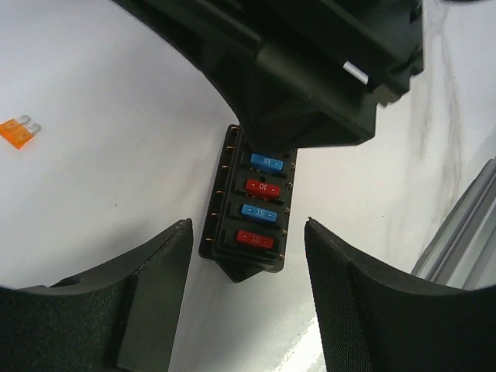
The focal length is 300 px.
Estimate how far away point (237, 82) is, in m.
0.121
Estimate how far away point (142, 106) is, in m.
0.213
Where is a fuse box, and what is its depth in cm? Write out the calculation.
Position in the image: (221, 220)
Edge pixels: (210, 197), (288, 215)
Size in the image = √((288 − 210)² + (215 − 197)²) = 80 px
Real size ≈ 4.8 cm
Depth = focal length × real size / size in the image = 300 × 4.8 / 80 = 18.0 cm
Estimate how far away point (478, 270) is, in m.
0.226
